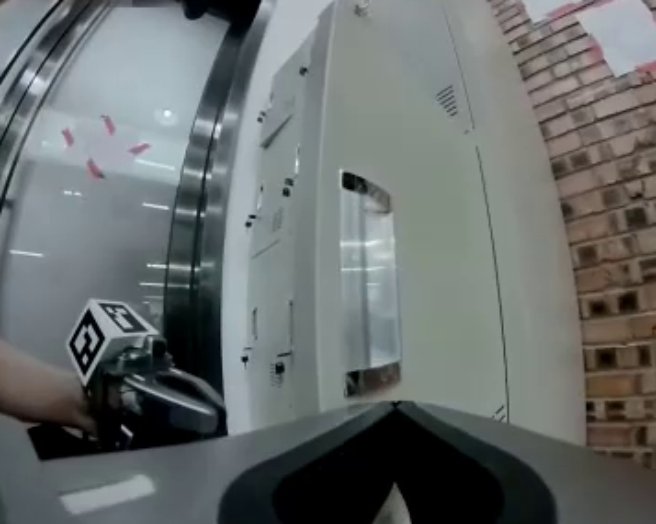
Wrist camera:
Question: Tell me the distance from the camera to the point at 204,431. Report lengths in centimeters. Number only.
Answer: 24.7

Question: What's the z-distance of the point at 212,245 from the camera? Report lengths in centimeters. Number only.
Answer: 101.1

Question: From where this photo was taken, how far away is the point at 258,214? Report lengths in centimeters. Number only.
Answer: 102.9

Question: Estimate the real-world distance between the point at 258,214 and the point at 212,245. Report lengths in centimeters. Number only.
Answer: 19.7

